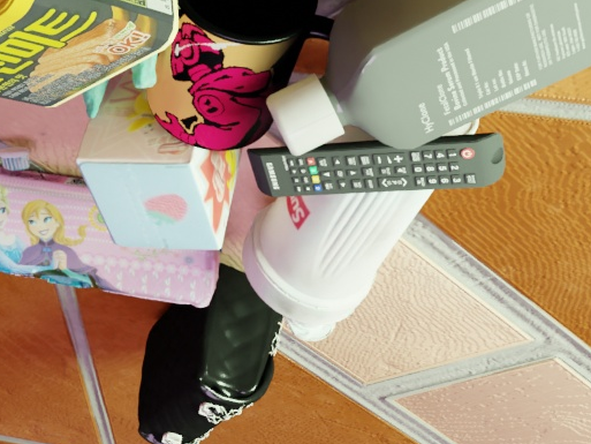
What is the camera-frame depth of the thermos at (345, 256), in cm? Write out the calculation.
Edges: (245, 271), (431, 191)
Physical size parallel to the image plane ≈ 13.5 cm
Size in pixels = √((431 - 245)² + (271 - 191)²) = 202 px
Focal length ≈ 1060 px
Depth = focal length × physical size / size in pixels = 1060 × 13.5 / 202 = 70.8 cm
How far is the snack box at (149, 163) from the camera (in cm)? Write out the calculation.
Edges: (128, 75), (128, 247)
Physical size parallel to the image plane ≈ 11.3 cm
Size in pixels = 247 - 75 = 172 px
Depth = focal length × physical size / size in pixels = 1060 × 11.3 / 172 = 69.6 cm
